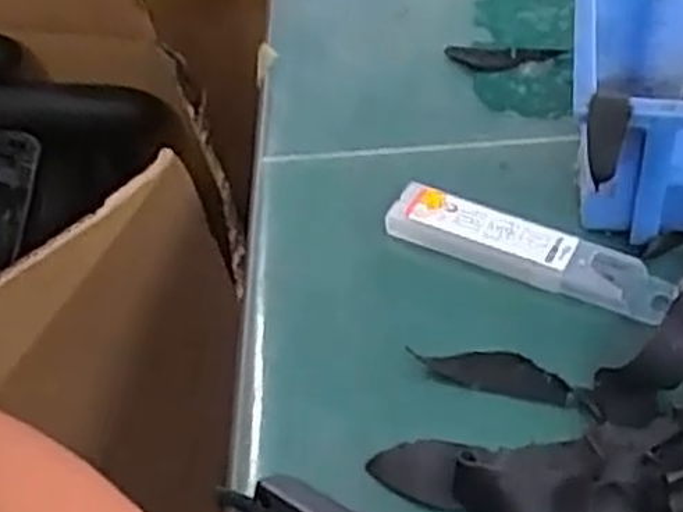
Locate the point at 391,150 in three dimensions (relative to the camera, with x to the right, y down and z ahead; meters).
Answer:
(0.025, -0.049, 0.444)

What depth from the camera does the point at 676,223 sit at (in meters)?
0.39

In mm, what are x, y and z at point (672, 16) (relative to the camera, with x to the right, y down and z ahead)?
(156, -114, 425)

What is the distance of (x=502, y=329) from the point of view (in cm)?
36.9

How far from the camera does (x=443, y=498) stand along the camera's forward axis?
32.7cm

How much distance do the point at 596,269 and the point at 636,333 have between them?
0.03 meters

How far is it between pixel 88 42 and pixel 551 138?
0.53 metres

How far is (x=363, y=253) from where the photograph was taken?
16.22 inches

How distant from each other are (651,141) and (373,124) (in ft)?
0.49

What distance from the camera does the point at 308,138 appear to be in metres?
0.47

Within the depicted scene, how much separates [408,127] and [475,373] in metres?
0.14

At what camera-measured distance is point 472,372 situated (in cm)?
36.1

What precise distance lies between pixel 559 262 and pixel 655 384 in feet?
0.22

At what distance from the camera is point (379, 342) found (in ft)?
1.25

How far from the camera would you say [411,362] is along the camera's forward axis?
0.37 metres

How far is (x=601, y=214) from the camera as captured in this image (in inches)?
15.54

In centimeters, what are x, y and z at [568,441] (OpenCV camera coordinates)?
(8.3, 6.8, 33.5)

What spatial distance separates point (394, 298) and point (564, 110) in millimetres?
146
